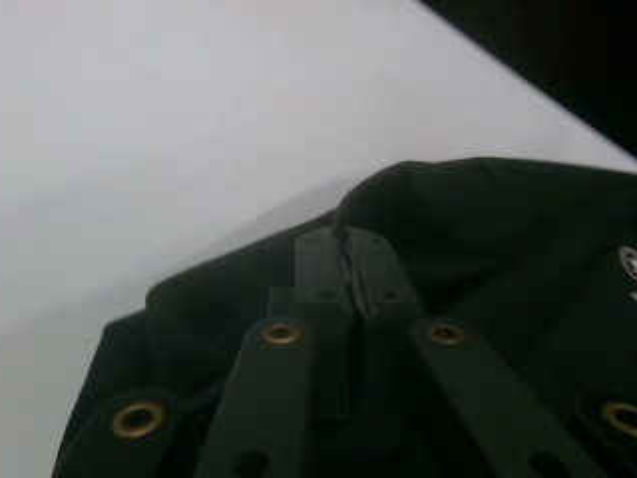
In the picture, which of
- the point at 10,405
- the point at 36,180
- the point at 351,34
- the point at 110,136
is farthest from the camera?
the point at 351,34

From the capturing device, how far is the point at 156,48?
0.272 m

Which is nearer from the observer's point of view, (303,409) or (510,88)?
(303,409)

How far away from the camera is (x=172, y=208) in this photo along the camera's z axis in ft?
0.665

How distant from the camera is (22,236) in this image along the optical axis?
0.167 m

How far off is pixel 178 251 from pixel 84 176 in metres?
0.058

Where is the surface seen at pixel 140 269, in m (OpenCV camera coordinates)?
(-0.075, 0.013, 0.178)

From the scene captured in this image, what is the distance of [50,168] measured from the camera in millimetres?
190

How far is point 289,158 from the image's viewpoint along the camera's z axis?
0.843 feet

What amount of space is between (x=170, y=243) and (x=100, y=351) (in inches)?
2.29

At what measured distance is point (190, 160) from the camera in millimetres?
226

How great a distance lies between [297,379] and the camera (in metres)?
0.062

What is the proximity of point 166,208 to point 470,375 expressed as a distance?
0.559 feet

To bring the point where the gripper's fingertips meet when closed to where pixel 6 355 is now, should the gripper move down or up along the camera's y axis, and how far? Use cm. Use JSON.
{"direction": "down", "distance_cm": 3.2}

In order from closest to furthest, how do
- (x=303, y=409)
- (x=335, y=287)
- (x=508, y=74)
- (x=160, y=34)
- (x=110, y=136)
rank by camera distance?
(x=303, y=409) → (x=335, y=287) → (x=110, y=136) → (x=160, y=34) → (x=508, y=74)

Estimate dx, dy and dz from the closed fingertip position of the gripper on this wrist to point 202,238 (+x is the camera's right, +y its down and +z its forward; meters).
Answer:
(-0.058, -0.008, 0.085)

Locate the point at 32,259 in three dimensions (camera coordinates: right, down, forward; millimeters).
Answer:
(-112, 8, 163)

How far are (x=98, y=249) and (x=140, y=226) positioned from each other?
21 mm

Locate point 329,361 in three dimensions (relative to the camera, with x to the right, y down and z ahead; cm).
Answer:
(0.2, 2.3, 8.0)

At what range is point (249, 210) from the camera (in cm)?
22.1

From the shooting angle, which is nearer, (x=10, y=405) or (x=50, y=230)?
(x=10, y=405)

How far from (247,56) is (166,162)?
0.129 meters

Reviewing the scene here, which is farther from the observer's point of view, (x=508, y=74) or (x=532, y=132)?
(x=508, y=74)

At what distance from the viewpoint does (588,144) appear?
43.7cm

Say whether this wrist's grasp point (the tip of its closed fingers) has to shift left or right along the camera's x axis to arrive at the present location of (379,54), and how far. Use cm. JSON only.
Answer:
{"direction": "right", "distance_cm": 5.0}

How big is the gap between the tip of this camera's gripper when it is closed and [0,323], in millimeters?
122
